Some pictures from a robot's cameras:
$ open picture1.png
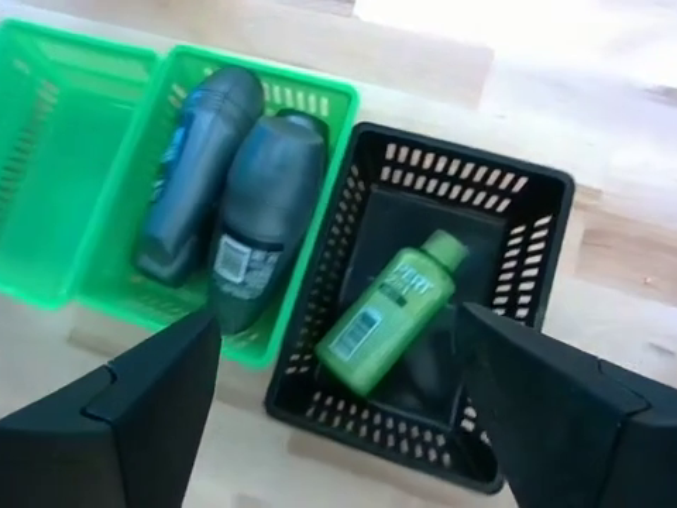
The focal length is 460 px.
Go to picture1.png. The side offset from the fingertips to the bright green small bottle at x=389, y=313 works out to 3.5 cm to the right.
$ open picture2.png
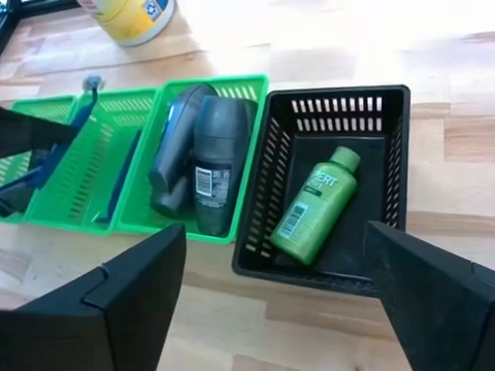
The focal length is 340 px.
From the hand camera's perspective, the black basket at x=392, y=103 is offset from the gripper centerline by 2.3 cm up.
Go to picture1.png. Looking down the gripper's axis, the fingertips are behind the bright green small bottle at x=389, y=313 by 12.0 cm.
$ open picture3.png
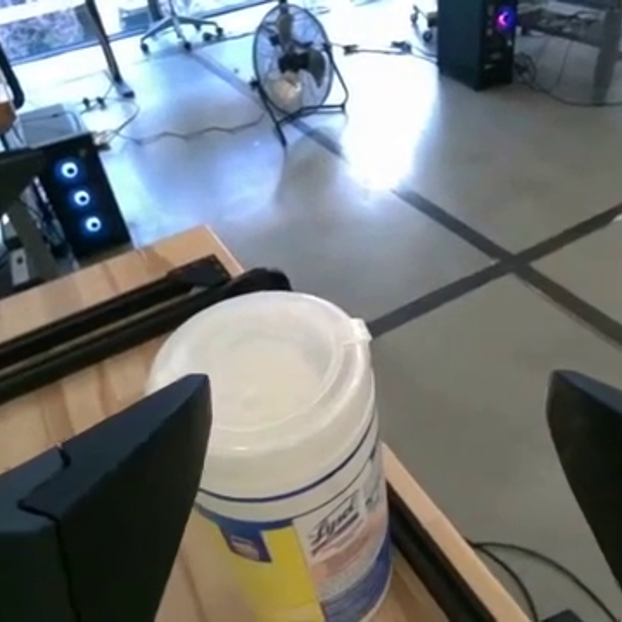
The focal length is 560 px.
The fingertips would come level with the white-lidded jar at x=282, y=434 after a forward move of 10.5 cm.
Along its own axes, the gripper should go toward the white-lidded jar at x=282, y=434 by 3.4 cm to the left and 7.6 cm down.
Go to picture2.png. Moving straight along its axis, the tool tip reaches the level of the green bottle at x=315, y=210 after 14.1 cm.
